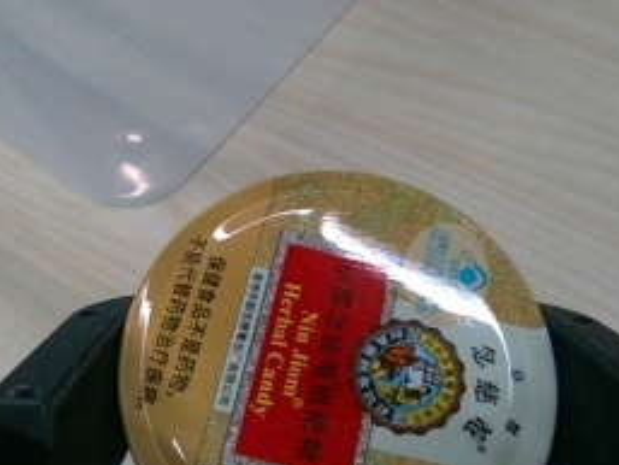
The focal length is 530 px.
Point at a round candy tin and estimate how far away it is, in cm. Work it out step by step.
Pixel: (340, 367)
Opposite edges: (121, 374), (552, 374)
Size in pixels = 552 - 121 = 431 px
Real size ≈ 6.0 cm
Depth = focal length * real size / size in pixels = 530 * 6.0 / 431 = 7.4 cm
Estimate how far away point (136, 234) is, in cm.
19.1
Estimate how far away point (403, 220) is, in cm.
7.7
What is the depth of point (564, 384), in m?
0.080
